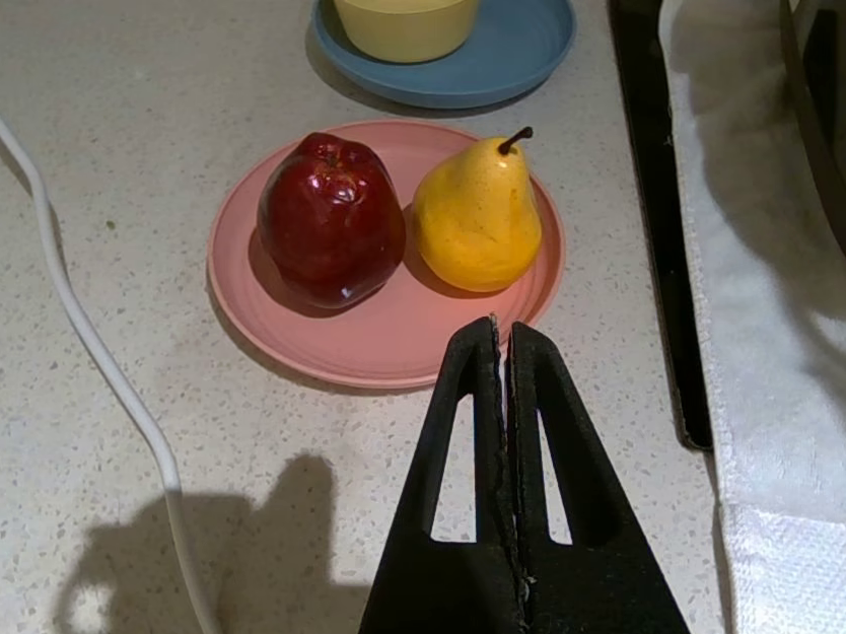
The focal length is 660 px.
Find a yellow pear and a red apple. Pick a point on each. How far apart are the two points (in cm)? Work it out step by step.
Yellow pear: pixel (475, 206), depth ≈ 31.1 cm
Red apple: pixel (331, 224), depth ≈ 28.8 cm
Gap across the image ≈ 6.6 cm
Depth gap = 31.1 − 28.8 = 2.3 cm
Total distance = √(gap across the image² + depth gap²) = √(6.6² + 2.3²) = 7.0 cm
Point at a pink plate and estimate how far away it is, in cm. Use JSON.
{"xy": [371, 346], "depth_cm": 33.2}
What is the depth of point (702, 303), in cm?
34.4
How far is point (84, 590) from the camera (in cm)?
27.0
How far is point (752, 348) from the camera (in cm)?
33.6
